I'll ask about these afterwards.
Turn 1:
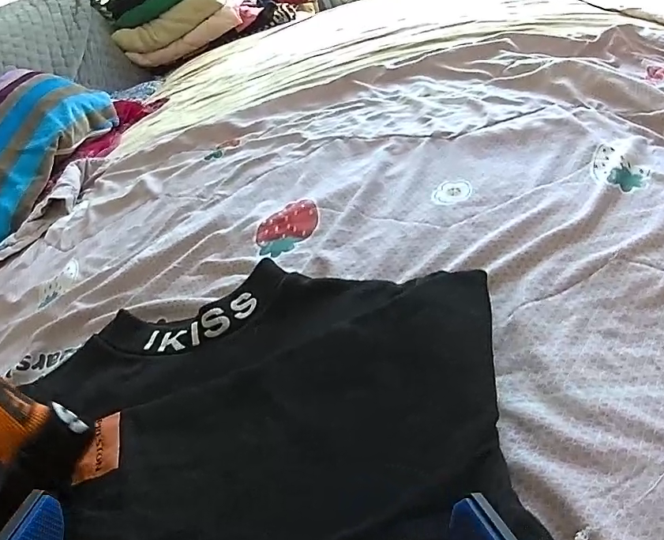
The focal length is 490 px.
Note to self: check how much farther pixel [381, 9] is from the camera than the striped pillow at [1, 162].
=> 48.5 centimeters
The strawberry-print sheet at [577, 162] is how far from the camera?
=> 36.3 centimeters
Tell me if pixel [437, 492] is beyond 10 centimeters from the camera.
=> yep
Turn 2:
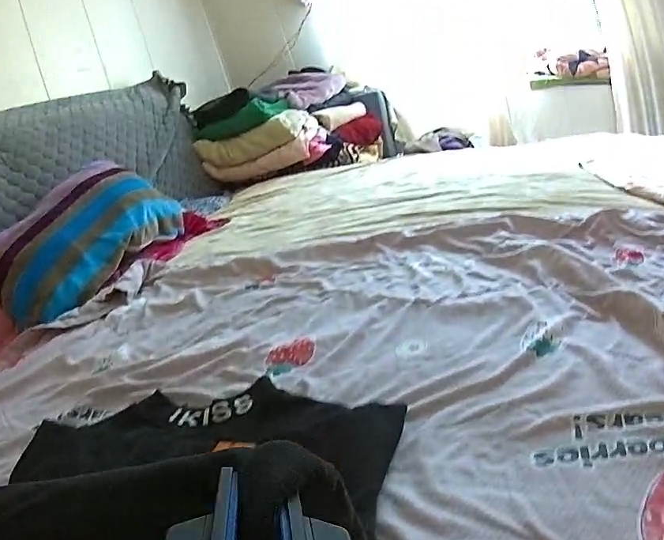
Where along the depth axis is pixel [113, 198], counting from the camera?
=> 112.5 centimeters
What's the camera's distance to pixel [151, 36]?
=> 228.1 centimeters
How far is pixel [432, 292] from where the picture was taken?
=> 62.6 centimeters
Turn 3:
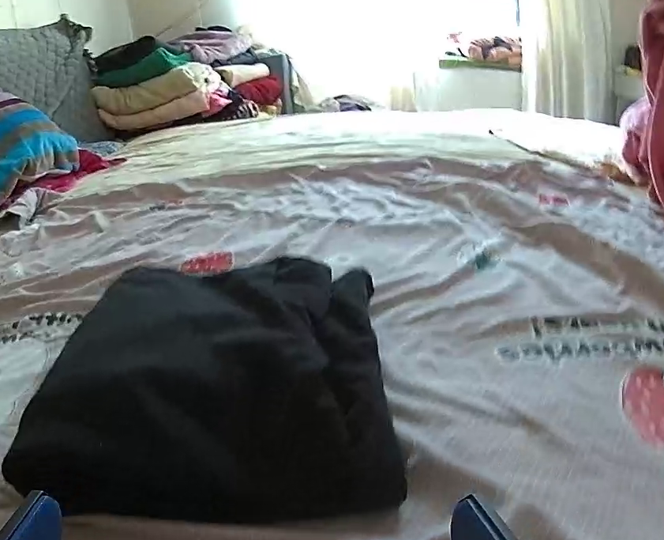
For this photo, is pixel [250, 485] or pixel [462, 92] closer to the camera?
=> pixel [250, 485]
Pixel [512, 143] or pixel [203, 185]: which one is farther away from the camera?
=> pixel [512, 143]
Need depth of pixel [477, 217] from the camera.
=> 58.8 centimeters
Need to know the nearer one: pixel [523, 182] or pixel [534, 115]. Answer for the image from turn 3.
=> pixel [523, 182]
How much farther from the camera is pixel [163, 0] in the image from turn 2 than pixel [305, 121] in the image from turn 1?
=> 182.7 centimeters
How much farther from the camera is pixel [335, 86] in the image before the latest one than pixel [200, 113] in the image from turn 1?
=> 162.3 centimeters
